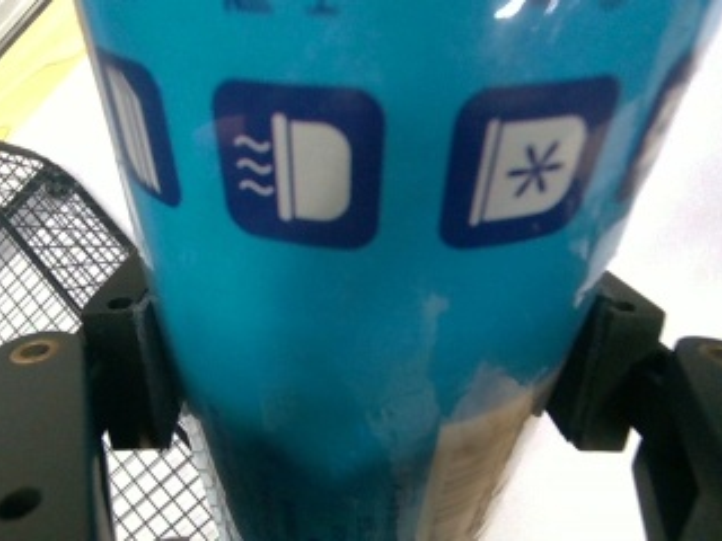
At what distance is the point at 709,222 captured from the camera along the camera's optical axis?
11.62 inches

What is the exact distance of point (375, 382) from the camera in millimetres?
61

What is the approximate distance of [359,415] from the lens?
0.209 feet

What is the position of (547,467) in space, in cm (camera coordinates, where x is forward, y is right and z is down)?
(30.1, 11.0, 11.8)

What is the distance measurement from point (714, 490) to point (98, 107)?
34.3 cm

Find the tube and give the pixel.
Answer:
(371, 226)

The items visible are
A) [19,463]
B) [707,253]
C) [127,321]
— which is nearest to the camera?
[19,463]

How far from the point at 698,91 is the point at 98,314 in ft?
1.115

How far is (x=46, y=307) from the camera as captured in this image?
30.1 cm

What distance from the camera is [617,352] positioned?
3.18 inches

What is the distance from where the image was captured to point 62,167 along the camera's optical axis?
0.298 metres

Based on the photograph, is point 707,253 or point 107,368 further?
point 707,253

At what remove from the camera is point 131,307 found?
7.2 cm

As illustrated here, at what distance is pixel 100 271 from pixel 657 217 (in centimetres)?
33.6

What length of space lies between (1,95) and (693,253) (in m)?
0.438

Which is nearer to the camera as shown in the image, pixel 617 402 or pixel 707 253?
pixel 617 402

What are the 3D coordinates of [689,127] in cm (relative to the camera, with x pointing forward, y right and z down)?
(29.5, 18.6, -8.2)

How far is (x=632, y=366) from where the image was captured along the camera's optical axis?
0.268ft
